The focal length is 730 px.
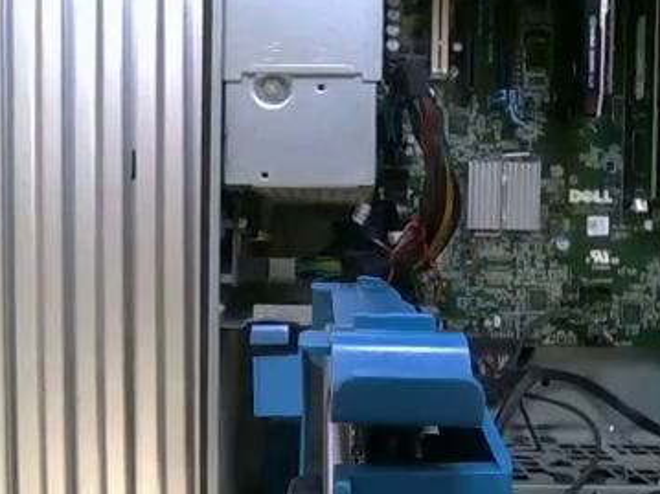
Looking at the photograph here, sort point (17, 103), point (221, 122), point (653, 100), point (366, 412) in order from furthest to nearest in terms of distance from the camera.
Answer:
point (17, 103) → point (653, 100) → point (221, 122) → point (366, 412)

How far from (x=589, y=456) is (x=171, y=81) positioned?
1.119ft

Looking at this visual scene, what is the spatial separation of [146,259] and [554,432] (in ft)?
0.922

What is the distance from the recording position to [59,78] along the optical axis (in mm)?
458

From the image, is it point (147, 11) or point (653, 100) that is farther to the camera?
point (147, 11)

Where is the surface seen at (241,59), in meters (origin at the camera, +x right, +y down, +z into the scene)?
(-0.036, -0.076, 0.299)

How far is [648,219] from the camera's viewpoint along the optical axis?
0.447m

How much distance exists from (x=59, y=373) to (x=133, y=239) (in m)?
0.097

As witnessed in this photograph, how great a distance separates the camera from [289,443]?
0.408 metres

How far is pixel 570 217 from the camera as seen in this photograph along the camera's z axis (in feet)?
1.473

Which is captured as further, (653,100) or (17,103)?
(17,103)

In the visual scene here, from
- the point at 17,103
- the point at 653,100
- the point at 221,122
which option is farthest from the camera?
the point at 17,103

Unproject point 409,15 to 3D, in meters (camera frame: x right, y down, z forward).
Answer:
(0.047, -0.139, 0.446)

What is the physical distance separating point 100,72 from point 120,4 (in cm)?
4.5

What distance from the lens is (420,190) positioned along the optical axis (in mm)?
444

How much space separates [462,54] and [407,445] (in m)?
0.381

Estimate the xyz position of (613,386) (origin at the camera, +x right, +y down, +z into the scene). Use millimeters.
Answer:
(179, 89, 461)

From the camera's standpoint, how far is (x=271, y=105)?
0.302 metres

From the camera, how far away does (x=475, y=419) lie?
0.098 meters

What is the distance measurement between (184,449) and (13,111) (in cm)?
23.9

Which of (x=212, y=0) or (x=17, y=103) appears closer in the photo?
(x=212, y=0)

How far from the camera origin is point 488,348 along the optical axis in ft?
1.463

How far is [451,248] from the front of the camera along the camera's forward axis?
44.6 centimetres
